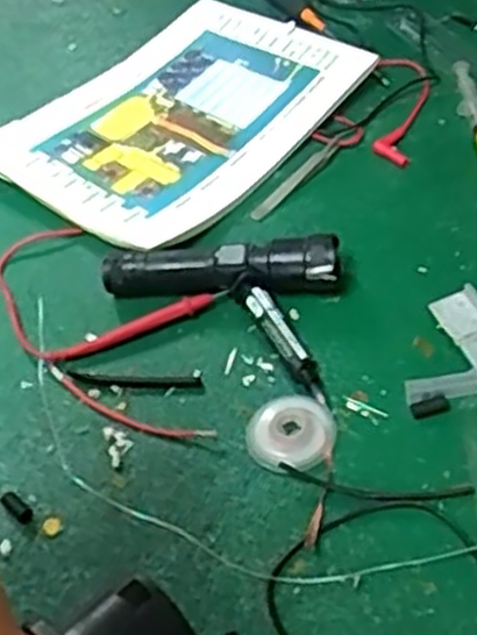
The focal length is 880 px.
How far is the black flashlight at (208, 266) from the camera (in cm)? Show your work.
Edges: (102, 281), (341, 260)
Actual size ≈ 16.5 cm
Apparent size = sqrt((341 - 102)^2 + (281 - 260)^2) = 240 px
Depth = focal length * actual size / apparent size = 880 * 16.5 / 240 = 60.5 cm
